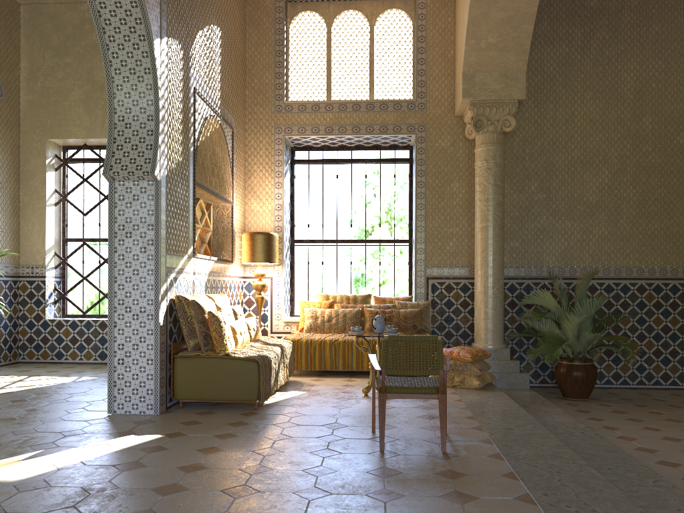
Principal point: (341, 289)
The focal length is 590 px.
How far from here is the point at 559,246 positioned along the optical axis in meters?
12.4

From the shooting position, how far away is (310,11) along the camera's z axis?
12962 mm

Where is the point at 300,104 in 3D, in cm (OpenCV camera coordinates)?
(-90, -398, 1273)

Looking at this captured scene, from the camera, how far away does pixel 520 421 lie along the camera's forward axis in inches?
300

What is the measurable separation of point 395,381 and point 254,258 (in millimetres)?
5715

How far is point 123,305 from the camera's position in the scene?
309 inches

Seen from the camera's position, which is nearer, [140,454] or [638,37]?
[140,454]

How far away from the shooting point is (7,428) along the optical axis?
7076 millimetres

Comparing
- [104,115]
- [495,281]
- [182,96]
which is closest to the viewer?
[182,96]

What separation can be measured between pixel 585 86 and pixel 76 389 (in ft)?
37.5

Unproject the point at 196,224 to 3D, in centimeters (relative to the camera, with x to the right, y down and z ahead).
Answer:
(-253, -112, 1024)

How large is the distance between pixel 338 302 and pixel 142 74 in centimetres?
613

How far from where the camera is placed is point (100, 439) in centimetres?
659

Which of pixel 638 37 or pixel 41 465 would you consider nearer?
pixel 41 465

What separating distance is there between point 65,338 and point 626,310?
12069 mm

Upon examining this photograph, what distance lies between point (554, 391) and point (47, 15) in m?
13.6

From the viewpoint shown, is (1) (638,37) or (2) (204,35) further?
(1) (638,37)

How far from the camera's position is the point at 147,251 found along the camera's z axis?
7.83 metres

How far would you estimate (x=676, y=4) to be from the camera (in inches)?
481

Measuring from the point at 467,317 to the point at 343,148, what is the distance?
4785 millimetres

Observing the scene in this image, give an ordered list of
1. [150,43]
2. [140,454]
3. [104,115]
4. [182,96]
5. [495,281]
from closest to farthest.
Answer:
1. [140,454]
2. [150,43]
3. [182,96]
4. [495,281]
5. [104,115]

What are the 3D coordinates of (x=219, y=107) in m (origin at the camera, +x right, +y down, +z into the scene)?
(-2.23, -3.31, 10.75)

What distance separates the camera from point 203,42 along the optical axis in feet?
32.1
